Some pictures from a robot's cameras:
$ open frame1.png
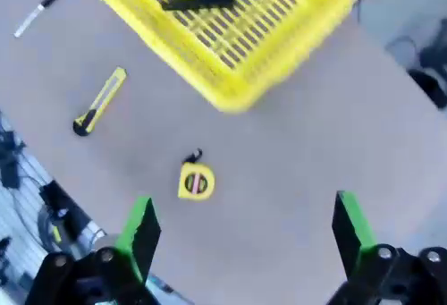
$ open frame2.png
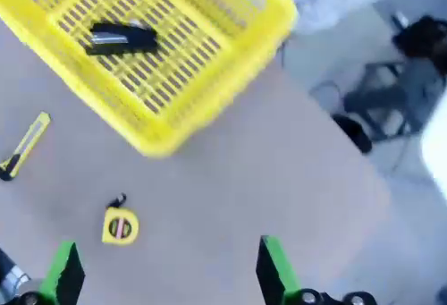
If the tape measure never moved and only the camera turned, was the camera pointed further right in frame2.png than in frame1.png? yes
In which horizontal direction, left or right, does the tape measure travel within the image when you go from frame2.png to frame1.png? right
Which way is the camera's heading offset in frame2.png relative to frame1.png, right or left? right
